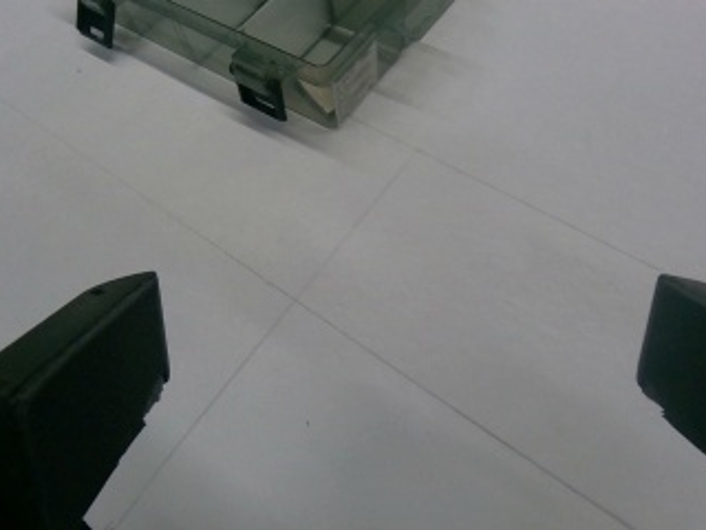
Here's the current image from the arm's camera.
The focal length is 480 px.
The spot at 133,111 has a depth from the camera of 25.6 cm.
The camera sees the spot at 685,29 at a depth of 24.5 cm.
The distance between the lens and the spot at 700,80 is 23.1 cm.
